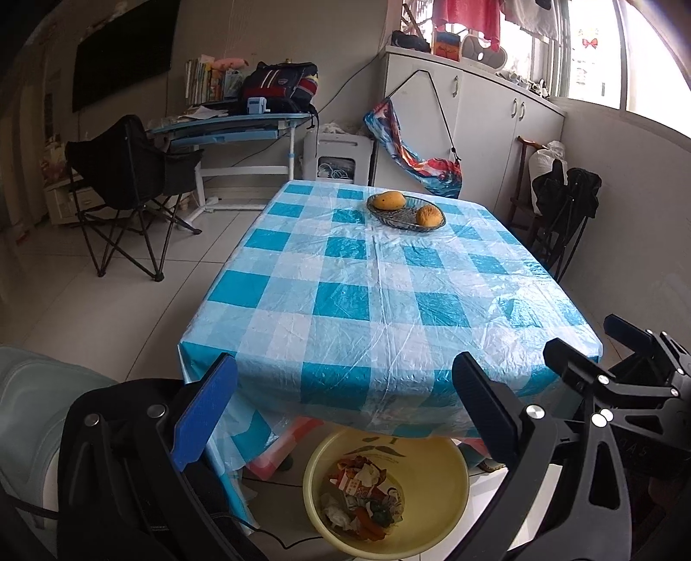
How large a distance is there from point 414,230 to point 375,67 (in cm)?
134.8

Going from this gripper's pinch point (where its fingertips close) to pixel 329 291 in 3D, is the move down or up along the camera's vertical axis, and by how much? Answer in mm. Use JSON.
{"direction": "up", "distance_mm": 23}

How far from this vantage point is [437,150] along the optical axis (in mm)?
1246

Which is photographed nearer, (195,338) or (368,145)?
(195,338)

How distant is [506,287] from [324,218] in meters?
0.304

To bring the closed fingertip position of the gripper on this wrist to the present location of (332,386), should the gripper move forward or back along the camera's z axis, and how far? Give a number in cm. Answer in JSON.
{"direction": "forward", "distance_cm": 6.8}

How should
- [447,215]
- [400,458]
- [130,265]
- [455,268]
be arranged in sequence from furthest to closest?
[130,265] > [447,215] > [400,458] > [455,268]

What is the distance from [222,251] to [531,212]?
5.231 feet

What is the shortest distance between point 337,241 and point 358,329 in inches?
6.66

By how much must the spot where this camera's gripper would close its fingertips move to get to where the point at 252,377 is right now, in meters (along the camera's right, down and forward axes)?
(-0.073, 0.044, 0.067)

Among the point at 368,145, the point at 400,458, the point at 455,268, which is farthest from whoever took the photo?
the point at 368,145

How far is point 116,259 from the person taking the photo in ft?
3.225

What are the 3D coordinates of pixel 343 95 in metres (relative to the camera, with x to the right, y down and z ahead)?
(0.001, -1.068, 1.267)

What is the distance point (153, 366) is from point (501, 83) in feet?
6.530

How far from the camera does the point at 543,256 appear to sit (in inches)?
47.40

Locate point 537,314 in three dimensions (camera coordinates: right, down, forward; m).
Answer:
(0.247, 0.044, 0.270)

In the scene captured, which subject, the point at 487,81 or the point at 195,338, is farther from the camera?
the point at 487,81

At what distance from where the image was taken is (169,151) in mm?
1183

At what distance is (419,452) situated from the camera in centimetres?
36.1

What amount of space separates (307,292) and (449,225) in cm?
33.1

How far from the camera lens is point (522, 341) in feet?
0.765

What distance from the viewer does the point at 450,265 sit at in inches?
13.87

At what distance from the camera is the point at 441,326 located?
0.251 m

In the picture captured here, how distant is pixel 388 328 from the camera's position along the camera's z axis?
9.62 inches

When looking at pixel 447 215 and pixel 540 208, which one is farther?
pixel 540 208

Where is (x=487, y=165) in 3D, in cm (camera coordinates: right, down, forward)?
(83.4, -66.2, 127.7)

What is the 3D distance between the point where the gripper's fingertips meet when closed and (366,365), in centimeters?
8.5
